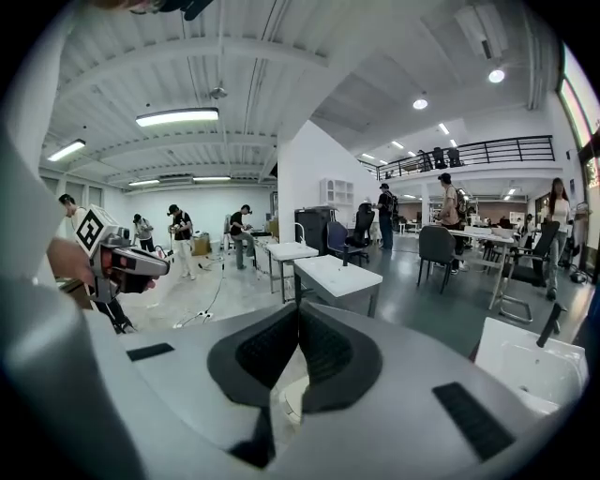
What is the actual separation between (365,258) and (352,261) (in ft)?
1.349

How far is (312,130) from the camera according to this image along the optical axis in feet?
10.759

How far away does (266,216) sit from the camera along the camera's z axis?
511.6 cm

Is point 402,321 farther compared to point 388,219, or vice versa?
point 388,219

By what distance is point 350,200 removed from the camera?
3.809 meters

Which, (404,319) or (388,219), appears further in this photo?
(388,219)

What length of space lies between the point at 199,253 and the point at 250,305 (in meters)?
3.663

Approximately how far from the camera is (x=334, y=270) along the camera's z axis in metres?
1.094

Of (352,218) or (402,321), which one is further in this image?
(352,218)

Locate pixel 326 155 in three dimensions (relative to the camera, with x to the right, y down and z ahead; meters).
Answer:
(0.695, -2.155, 3.514)

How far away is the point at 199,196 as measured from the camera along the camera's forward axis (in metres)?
4.473

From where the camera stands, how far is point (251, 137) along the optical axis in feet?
7.781

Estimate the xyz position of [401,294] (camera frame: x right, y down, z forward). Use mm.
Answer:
(1200, 716, 1413)

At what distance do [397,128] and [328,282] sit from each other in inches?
268.78

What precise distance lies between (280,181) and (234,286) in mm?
2068

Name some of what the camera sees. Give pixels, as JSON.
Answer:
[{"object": "cream bin", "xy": [292, 397]}]

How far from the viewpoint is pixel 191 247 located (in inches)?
104.43

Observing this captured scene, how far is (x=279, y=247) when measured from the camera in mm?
1883
